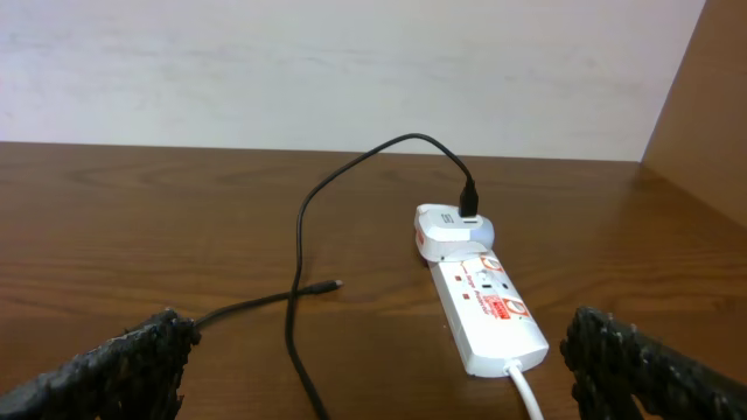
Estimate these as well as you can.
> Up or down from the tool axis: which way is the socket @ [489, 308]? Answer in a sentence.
You'd move down.
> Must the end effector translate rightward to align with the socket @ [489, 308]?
yes
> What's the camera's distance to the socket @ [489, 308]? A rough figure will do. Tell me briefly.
0.29m from the camera.
